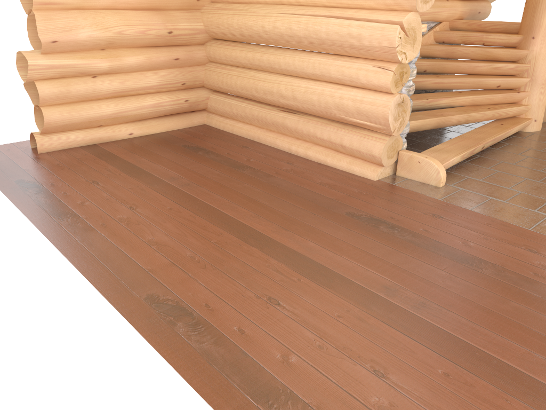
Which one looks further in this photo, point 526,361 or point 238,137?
point 238,137

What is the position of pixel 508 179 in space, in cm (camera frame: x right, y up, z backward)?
(250, 27, -502)

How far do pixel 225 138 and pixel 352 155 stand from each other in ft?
6.20

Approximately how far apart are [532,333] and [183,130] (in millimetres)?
5076

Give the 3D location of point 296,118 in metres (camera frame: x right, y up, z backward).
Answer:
(0.28, 1.04, -5.66)

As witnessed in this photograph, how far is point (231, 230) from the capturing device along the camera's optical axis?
381 cm

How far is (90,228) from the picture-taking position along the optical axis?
12.5 ft

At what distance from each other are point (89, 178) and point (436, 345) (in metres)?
3.71

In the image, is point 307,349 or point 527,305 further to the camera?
point 527,305

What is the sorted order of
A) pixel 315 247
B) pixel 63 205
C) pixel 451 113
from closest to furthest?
pixel 315 247 → pixel 63 205 → pixel 451 113

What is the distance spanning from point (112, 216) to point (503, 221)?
3343mm

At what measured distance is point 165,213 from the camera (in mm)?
4094

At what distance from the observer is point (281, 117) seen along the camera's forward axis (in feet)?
19.1

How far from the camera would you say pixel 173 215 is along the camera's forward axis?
4057mm

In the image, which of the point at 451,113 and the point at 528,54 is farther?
the point at 528,54

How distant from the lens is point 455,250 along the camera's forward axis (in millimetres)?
3579

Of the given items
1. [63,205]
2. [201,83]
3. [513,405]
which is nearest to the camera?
[513,405]

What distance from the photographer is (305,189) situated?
183 inches

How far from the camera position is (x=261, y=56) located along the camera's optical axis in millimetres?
5754

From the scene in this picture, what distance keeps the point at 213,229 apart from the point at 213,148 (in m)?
2.24

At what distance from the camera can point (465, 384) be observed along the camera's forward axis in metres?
2.33

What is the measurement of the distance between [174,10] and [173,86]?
0.97 m

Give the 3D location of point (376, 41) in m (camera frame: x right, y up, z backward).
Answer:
(0.98, 1.54, -4.45)
